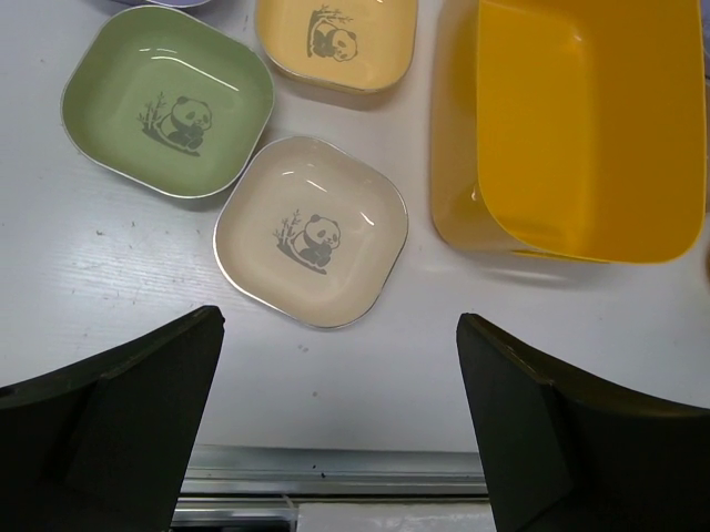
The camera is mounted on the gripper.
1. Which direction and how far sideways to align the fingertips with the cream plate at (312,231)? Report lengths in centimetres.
3.3 left
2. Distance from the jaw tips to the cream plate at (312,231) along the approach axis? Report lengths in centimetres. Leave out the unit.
19.0
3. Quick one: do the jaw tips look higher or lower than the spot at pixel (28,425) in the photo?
higher
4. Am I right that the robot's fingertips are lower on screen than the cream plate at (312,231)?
yes
